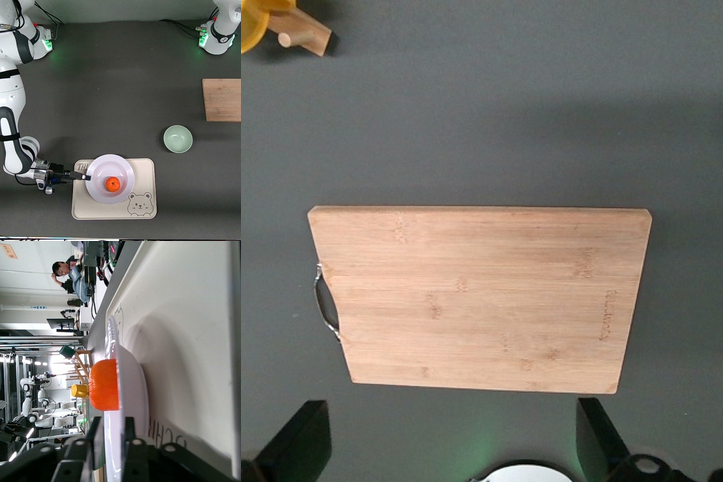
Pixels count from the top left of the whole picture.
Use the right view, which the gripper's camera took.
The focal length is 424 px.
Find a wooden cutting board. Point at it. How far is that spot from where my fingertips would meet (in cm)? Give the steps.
Where the fingertips would meet: pixel (454, 426), depth ≈ 16.4 cm
Wooden cutting board: pixel (478, 297), depth ≈ 45.1 cm
Ahead = object depth - fingertip depth = 45.1 - 16.4 = 28.7 cm
Right of the fingertips ≈ 0.7 cm
Down from the fingertips ≈ -2.8 cm
Total distance = √(ahead² + right² + down²) = √(28.7² + 0.7² + (-2.8)²) = 28.8 cm
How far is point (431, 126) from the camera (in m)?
0.38
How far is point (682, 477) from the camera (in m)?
0.11
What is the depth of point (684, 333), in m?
0.47
